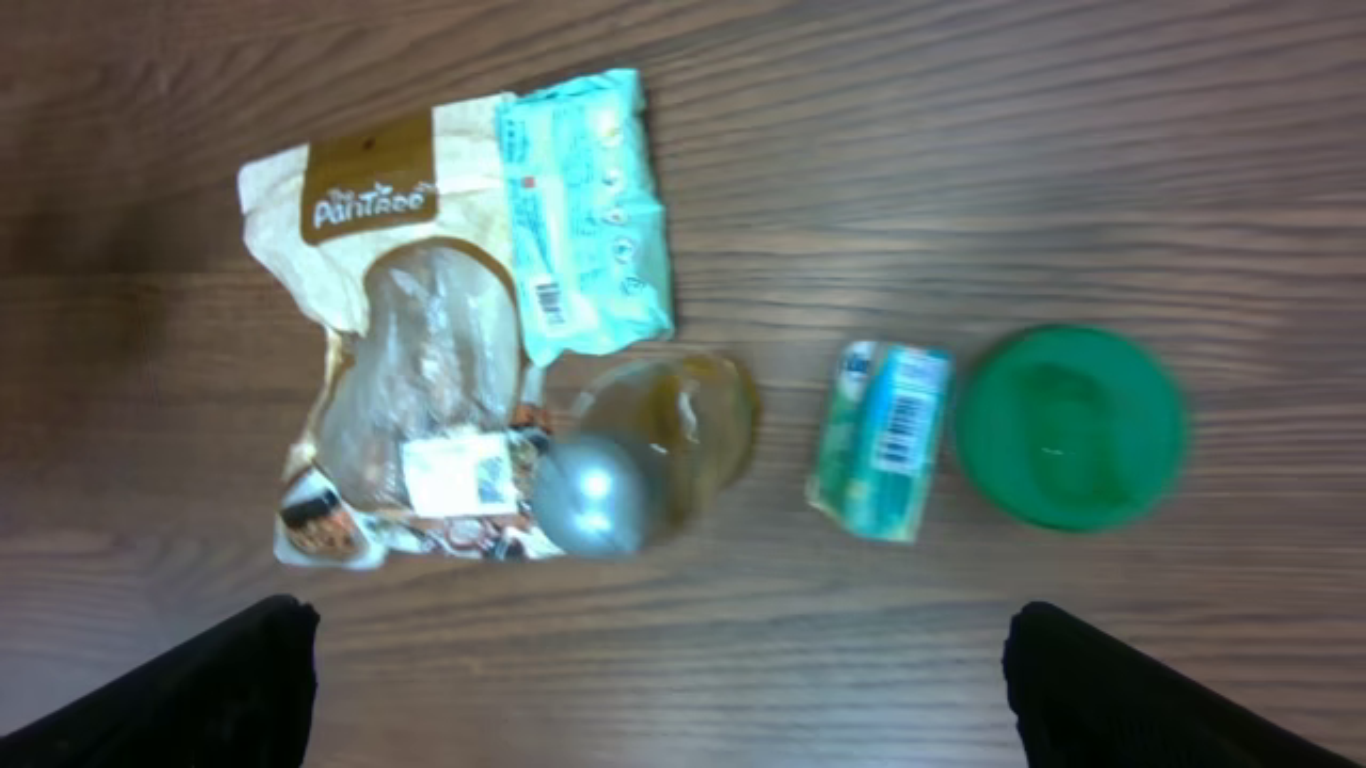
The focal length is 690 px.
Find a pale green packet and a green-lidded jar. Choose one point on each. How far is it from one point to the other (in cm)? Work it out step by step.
Pale green packet: pixel (888, 397), depth ≈ 25.9 cm
Green-lidded jar: pixel (1070, 419), depth ≈ 21.5 cm
Offset in the image plane ≈ 4.4 cm
Depth offset = 25.9 - 21.5 = 4.4 cm
Straight-line distance = √(offset in the image plane² + depth offset²) = √(4.4² + 4.4²) = 6.2 cm
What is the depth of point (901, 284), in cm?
30.4
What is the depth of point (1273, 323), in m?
0.270
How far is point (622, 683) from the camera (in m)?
0.349
